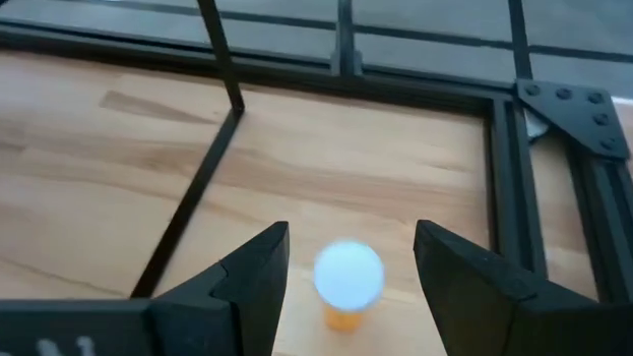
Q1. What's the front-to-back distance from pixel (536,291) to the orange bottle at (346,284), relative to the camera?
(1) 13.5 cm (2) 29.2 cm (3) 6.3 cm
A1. 3

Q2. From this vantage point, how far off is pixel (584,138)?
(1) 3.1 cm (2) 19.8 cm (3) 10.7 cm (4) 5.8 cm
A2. 2

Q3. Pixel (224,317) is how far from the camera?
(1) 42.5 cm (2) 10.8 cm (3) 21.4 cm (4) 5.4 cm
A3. 4

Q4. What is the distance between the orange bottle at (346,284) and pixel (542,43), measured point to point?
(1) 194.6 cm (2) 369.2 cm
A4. 1

